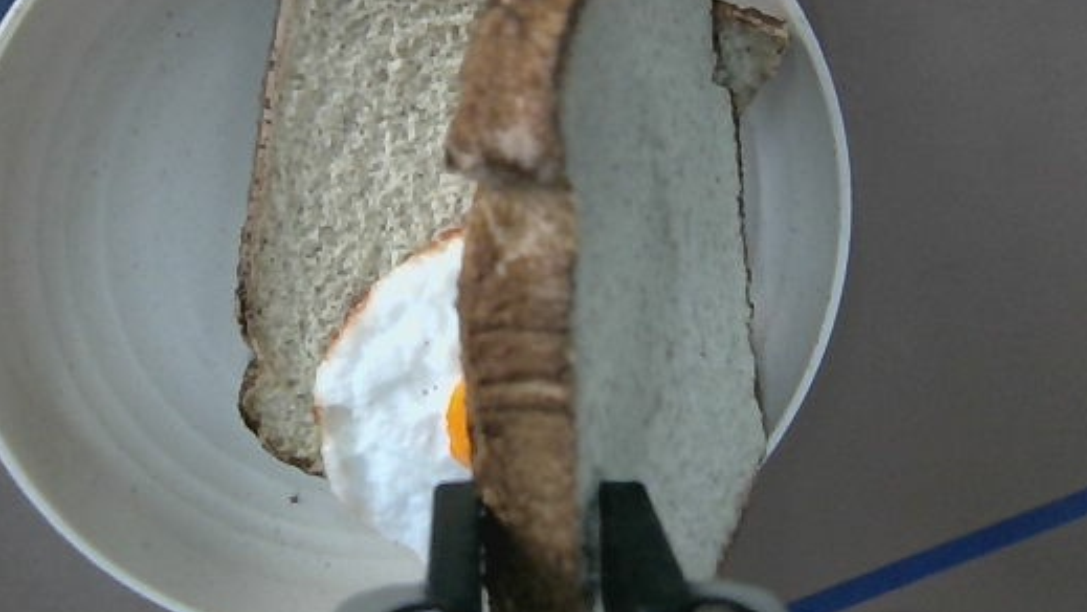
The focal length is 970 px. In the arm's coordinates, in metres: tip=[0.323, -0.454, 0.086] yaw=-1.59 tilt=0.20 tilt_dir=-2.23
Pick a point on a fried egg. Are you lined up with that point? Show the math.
Fried egg: pixel (390, 403)
Spot straight below the gripper: (540, 541)
Error right in the picture: about -0.019 m
Error up in the picture: about -0.004 m
Picture right, in the arm's axes = (cos(yaw), sin(yaw)) = (cos(-1.59), sin(-1.59)) = (-0.019, -1.000)
Picture up, in the arm's axes = (-sin(yaw), cos(yaw)) = (1.000, -0.019)
Move = error right * picture right + error up * picture up = -0.019 * (-0.019, -1.000) + (-0.004) * (1.000, -0.019) = (-0.004, 0.019) m
Target = tip + move = (0.323, -0.454) + (-0.004, 0.019) = (0.319, -0.435) m
Length of the move = sqrt((-0.004)^2 + 0.019^2) = 0.019 m
Lined up (within 0.02 m)? 0.019 < 0.02, so yes
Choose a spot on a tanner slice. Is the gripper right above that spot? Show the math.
Tanner slice: pixel (373, 147)
Spot straight below the gripper: (540, 541)
Error right in the picture: about -0.020 m
Error up in the picture: about 0.055 m
Picture right, in the arm's axes = (cos(yaw), sin(yaw)) = (cos(-1.59), sin(-1.59)) = (-0.019, -1.000)
Picture up, in the arm's axes = (-sin(yaw), cos(yaw)) = (1.000, -0.019)
Move = error right * picture right + error up * picture up = -0.020 * (-0.019, -1.000) + 0.055 * (1.000, -0.019) = (0.055, 0.019) m
Target = tip + move = (0.323, -0.454) + (0.055, 0.019) = (0.378, -0.435) m
Length of the move = sqrt(0.055^2 + 0.019^2) = 0.058 m
Lined up (within 0.02 m)? 0.058 >= 0.02, so no
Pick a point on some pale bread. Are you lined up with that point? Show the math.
Pale bread: pixel (646, 317)
Spot straight below the gripper: (540, 541)
Error right in the picture: about 0.018 m
Error up in the picture: about 0.036 m
Picture right, in the arm's axes = (cos(yaw), sin(yaw)) = (cos(-1.59), sin(-1.59)) = (-0.019, -1.000)
Picture up, in the arm's axes = (-sin(yaw), cos(yaw)) = (1.000, -0.019)
Move = error right * picture right + error up * picture up = 0.018 * (-0.019, -1.000) + 0.036 * (1.000, -0.019) = (0.036, -0.019) m
Target = tip + move = (0.323, -0.454) + (0.036, -0.019) = (0.359, -0.473) m
Length of the move = sqrt(0.036^2 + (-0.019)^2) = 0.041 m
Lined up (within 0.02 m)? 0.041 >= 0.02, so no
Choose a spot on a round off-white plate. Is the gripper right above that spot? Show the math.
Round off-white plate: pixel (68, 317)
Spot straight below the gripper: (540, 541)
Error right in the picture: about -0.089 m
Error up in the picture: about 0.017 m
Picture right, in the arm's axes = (cos(yaw), sin(yaw)) = (cos(-1.59), sin(-1.59)) = (-0.019, -1.000)
Picture up, in the arm's axes = (-sin(yaw), cos(yaw)) = (1.000, -0.019)
Move = error right * picture right + error up * picture up = -0.089 * (-0.019, -1.000) + 0.017 * (1.000, -0.019) = (0.019, 0.089) m
Target = tip + move = (0.323, -0.454) + (0.019, 0.089) = (0.342, -0.365) m
Length of the move = sqrt(0.019^2 + 0.089^2) = 0.091 m
Lined up (within 0.02 m)? 0.091 >= 0.02, so no
